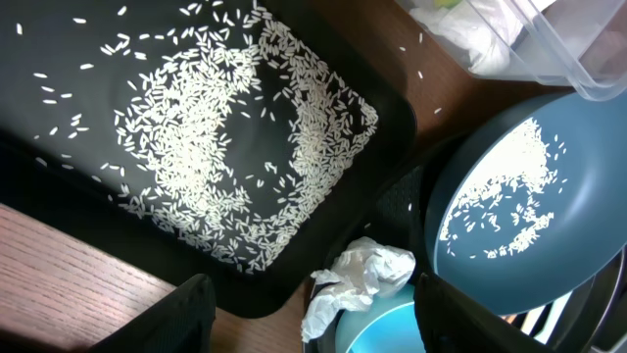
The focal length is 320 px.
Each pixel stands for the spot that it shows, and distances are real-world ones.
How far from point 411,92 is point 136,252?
0.229 m

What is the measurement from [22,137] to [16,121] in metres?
0.010

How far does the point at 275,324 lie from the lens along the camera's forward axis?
0.278 m

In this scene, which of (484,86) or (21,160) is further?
(484,86)

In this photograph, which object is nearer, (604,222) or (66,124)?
(66,124)

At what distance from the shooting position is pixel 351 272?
24.4cm

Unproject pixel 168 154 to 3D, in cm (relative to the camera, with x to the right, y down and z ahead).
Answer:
(-9.9, -1.6, 21.4)

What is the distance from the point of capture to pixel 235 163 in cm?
22.7

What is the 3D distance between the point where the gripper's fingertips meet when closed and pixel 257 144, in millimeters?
149

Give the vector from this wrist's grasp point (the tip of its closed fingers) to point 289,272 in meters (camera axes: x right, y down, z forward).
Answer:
(-0.019, 0.038, 0.150)

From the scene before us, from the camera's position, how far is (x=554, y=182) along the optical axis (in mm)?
287

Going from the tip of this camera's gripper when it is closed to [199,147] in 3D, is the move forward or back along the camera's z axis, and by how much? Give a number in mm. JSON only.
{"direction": "forward", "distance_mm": 122}

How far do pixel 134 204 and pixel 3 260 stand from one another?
0.090 meters

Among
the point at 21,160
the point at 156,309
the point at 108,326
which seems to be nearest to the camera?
the point at 156,309

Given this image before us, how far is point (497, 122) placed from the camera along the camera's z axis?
0.754 feet

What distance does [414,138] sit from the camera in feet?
0.707

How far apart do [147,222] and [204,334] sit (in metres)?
0.160

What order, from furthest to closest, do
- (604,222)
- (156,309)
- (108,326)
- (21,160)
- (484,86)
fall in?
(604,222)
(484,86)
(108,326)
(21,160)
(156,309)

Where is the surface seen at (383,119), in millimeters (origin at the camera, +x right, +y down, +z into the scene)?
(51, -45, 241)

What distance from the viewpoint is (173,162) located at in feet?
0.709

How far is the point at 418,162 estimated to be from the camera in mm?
250

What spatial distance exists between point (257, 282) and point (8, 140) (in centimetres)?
18.5

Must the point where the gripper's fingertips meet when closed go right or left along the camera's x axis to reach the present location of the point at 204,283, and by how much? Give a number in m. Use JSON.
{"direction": "left", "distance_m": 0.031}

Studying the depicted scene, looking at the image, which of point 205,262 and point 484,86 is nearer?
point 205,262

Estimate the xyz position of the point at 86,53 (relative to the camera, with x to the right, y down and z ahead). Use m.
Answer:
(-0.136, -0.074, 0.187)

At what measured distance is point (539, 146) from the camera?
26.7 cm

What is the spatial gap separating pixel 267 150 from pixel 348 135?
0.201 feet
